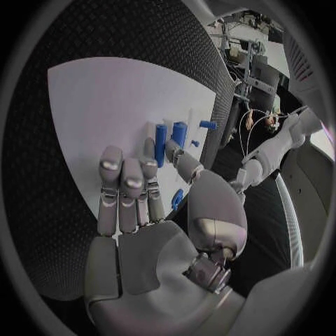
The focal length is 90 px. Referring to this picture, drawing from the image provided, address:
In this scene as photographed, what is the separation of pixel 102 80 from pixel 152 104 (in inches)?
2.98

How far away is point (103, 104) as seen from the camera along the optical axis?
81mm

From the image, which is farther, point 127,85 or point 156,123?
point 156,123

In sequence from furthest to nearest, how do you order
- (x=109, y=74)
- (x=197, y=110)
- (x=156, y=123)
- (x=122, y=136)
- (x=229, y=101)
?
(x=229, y=101)
(x=197, y=110)
(x=156, y=123)
(x=122, y=136)
(x=109, y=74)

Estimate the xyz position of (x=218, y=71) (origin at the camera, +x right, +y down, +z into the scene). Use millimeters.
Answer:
(186, -267, 231)

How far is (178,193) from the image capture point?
341mm

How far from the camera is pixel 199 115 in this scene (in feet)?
0.78

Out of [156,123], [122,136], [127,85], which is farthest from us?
[156,123]

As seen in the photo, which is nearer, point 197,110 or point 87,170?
point 87,170

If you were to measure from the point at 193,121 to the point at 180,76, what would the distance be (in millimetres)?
105

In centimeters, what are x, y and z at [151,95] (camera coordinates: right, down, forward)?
(-2.0, -8.4, 12.0)

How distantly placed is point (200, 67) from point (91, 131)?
24.4cm

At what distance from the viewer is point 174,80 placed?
135mm

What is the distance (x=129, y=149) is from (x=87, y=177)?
67 millimetres

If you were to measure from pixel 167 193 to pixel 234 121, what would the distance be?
1.59 meters

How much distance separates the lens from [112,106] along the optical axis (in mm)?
90

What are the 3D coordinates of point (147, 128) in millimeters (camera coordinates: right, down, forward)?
(-28, -49, 140)

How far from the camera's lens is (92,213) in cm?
12.1

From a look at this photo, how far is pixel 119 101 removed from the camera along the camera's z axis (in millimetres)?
93

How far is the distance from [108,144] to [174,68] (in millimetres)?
142

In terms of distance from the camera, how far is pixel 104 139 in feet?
0.32

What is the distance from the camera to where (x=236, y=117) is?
118.9 cm
